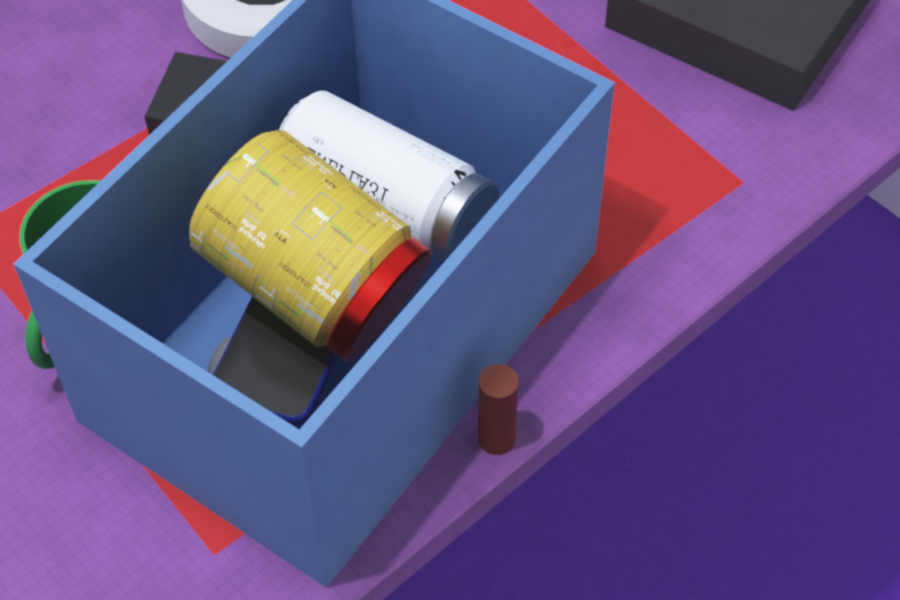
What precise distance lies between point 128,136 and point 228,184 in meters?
0.285

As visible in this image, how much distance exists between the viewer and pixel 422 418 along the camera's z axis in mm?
925

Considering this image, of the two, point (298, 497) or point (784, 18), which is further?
point (784, 18)

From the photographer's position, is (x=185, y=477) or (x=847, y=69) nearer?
(x=185, y=477)

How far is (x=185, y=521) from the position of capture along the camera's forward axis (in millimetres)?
952

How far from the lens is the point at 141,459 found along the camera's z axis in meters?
0.968

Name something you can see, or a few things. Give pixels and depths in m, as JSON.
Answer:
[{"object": "jar", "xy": [396, 170], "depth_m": 0.936}]

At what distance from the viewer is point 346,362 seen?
3.323 ft

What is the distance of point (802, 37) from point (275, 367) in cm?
46.5

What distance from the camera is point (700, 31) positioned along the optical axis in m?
1.130

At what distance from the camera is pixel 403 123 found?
1080mm

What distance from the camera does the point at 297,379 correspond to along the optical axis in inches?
36.38

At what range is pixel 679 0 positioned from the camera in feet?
3.749

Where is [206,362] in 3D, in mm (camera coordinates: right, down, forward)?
(-158, 40, 1014)

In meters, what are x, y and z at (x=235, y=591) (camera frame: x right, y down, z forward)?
(-0.127, 0.173, 0.926)

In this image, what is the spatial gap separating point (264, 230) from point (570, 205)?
20.5 centimetres

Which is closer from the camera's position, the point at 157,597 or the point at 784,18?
the point at 157,597

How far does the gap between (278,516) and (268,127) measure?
0.860ft
